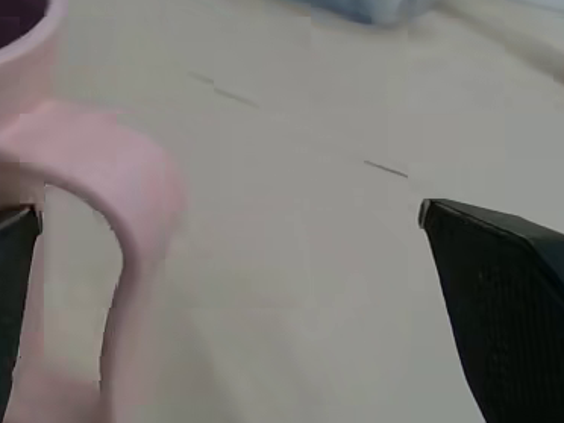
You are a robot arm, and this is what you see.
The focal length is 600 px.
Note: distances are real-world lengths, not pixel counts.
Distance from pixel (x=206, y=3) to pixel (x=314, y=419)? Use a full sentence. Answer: The segment joining pixel (x=314, y=419) and pixel (x=206, y=3) has a length of 31.9 centimetres.
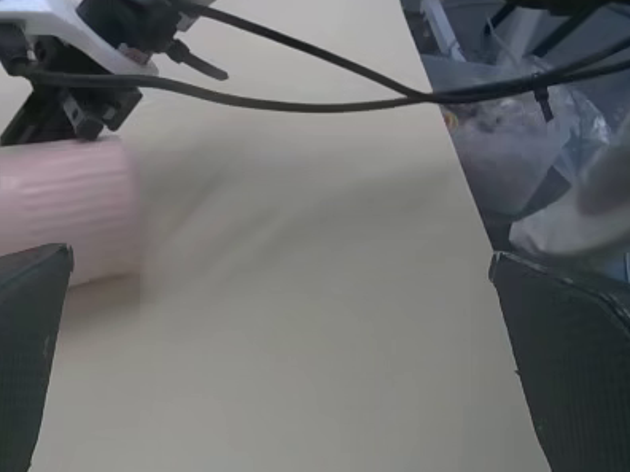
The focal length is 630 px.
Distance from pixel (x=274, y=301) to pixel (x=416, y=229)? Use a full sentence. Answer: The segment joining pixel (x=416, y=229) and pixel (x=274, y=301) has a length of 10.0 centimetres.
